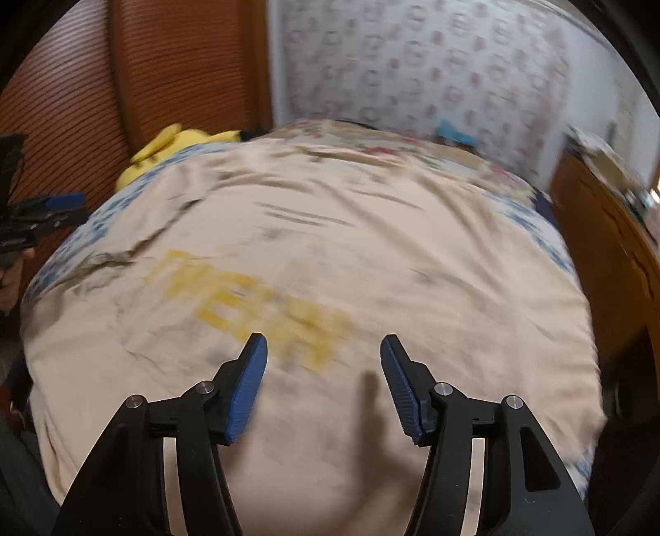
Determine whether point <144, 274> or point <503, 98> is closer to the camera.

Point <144, 274>.

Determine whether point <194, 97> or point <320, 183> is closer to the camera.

Point <320, 183>.

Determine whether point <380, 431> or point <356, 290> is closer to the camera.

Point <380, 431>.

